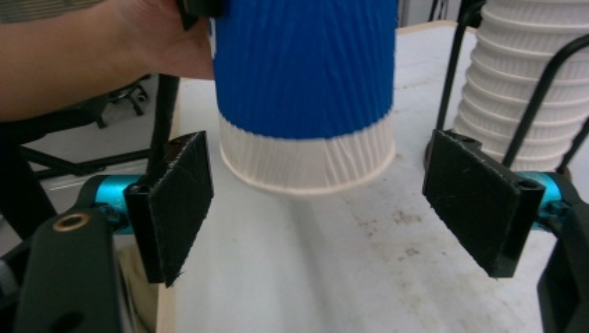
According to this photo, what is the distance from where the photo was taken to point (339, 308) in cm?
18.4

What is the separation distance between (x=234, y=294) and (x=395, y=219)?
129 millimetres

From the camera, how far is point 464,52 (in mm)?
463

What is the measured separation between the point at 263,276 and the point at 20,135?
31.7cm

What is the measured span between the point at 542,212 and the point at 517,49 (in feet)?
0.466

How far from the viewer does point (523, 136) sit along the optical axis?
0.603 ft

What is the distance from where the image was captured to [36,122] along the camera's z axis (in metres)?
0.318

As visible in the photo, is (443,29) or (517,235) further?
(443,29)

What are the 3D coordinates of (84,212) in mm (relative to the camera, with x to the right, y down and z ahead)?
(-48, 11, 68)

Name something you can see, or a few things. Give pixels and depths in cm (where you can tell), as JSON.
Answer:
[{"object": "black wire holder", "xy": [532, 107]}, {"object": "cup", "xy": [306, 83], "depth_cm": 8.9}]

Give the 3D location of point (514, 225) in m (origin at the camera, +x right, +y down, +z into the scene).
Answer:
(0.052, 0.014, 0.070)

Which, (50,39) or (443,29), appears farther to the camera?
(443,29)

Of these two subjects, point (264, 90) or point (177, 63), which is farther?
point (177, 63)

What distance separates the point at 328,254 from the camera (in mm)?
213

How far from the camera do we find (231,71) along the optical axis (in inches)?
3.80

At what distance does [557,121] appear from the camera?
18.7 cm

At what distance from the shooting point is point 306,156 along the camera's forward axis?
0.100 meters

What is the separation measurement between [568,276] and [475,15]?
0.214 m
